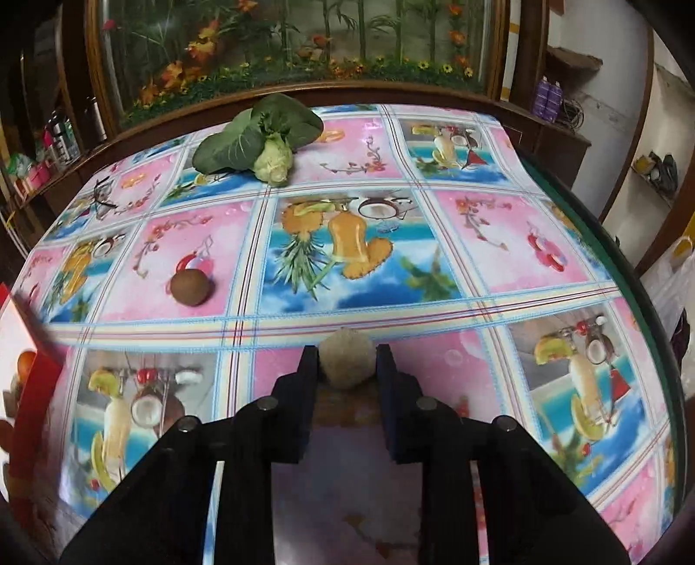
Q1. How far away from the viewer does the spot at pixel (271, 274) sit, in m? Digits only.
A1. 0.161

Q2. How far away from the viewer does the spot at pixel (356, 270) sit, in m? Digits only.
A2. 0.162

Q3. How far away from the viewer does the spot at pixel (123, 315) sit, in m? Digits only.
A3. 0.140

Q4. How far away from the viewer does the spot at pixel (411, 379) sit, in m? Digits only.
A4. 0.092

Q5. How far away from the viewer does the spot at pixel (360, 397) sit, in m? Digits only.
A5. 0.113

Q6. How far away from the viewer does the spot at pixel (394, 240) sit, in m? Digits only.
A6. 0.180

